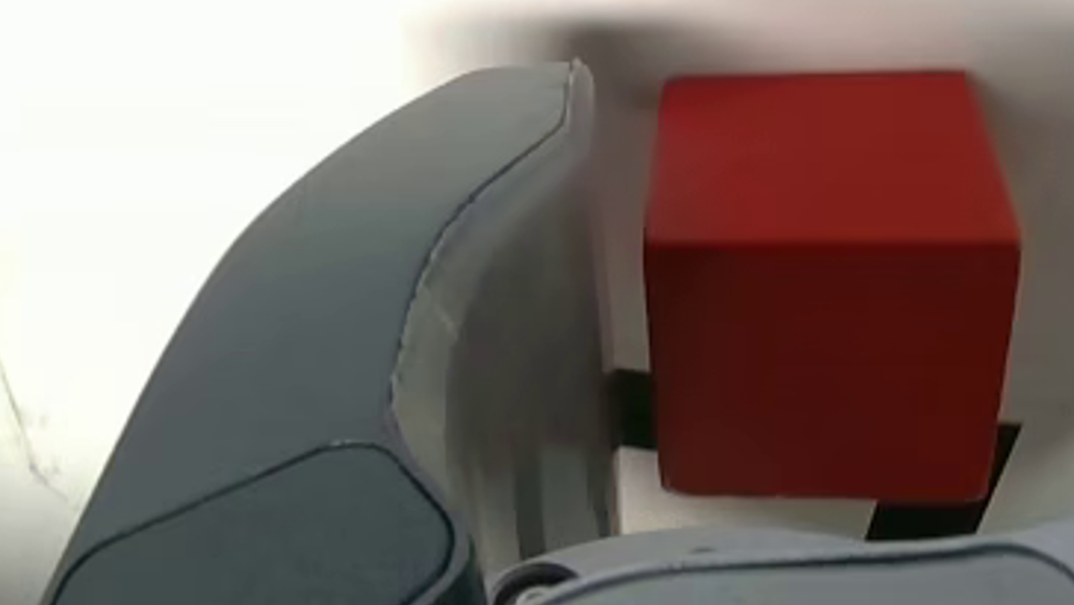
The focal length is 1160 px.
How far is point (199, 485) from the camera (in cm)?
7.4
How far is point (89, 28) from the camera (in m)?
0.166
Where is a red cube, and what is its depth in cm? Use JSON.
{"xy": [833, 237], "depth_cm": 12.0}
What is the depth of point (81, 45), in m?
0.168
